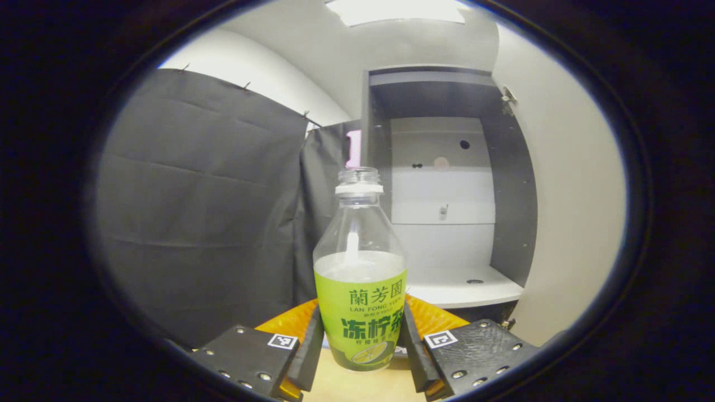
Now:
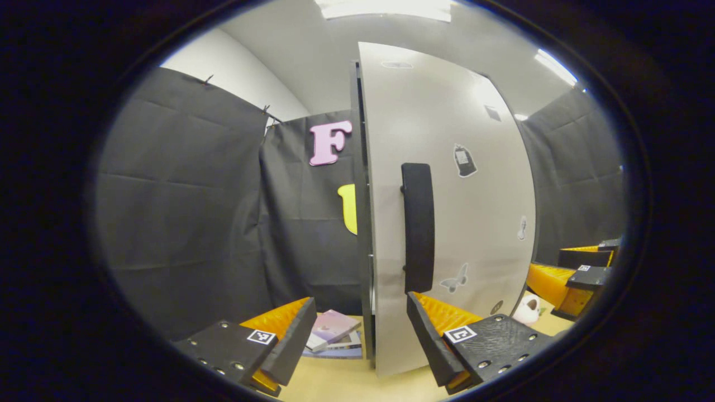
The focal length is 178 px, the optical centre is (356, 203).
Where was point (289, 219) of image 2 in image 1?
[323, 216]
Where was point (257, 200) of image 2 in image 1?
[295, 197]
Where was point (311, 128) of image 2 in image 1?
[348, 133]
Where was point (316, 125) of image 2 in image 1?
[352, 131]
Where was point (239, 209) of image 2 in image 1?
[277, 204]
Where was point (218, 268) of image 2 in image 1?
[248, 253]
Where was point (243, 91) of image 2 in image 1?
[284, 97]
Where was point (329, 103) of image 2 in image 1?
hidden
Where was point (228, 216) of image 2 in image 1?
[265, 209]
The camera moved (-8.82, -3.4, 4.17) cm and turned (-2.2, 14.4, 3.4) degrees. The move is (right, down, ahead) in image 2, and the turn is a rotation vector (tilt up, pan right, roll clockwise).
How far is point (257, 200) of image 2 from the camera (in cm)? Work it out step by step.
In image 1: (295, 197)
Lens distortion: too large to triangulate
Depth by eye ≈ 103.1 cm
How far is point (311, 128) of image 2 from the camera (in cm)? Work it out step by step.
In image 1: (348, 133)
Lens distortion: too large to triangulate
Depth by eye ≈ 120.4 cm
